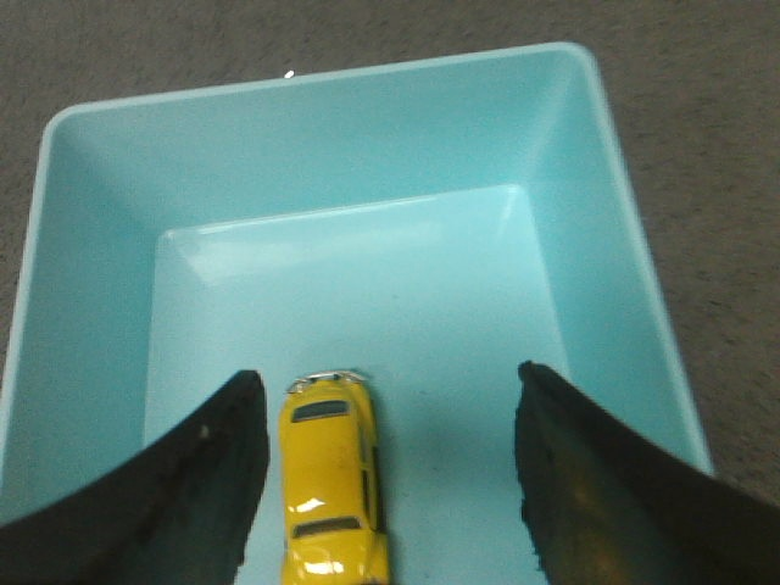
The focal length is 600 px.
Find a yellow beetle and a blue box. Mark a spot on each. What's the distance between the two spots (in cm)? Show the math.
Yellow beetle: at (334, 539), depth: about 24.1 cm
Blue box: at (421, 226), depth: about 34.1 cm
Gap across the image: about 13.8 cm
Depth gap = 34.1 - 24.1 = 10.0 cm
Total distance = sqrt(gap across the image^2 + depth gap^2) = sqrt(13.8^2 + 10.0^2) = 17.0 cm
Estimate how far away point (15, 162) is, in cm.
38.3
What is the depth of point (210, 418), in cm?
9.1
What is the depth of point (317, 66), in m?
0.401
